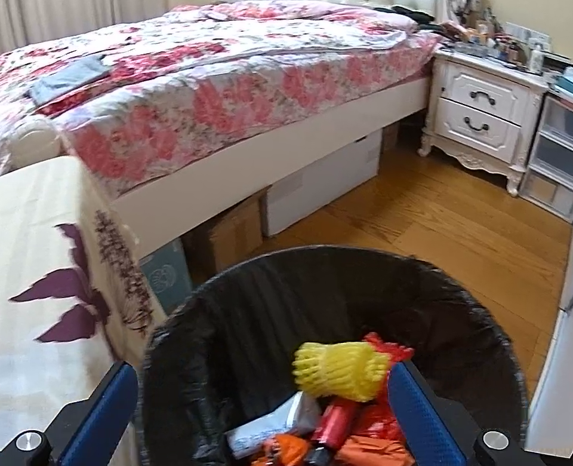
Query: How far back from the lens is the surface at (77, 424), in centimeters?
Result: Roughly 7.3 centimeters from the viewpoint.
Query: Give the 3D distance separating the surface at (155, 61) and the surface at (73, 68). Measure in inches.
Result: Estimated: 7.2 inches.
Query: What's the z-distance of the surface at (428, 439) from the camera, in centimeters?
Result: Maybe 8.1 centimeters.
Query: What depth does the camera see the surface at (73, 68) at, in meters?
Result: Around 0.629 meters.
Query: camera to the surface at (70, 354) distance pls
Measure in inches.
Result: The camera is 6.4 inches from the surface at (70, 354).
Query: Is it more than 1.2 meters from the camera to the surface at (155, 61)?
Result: no
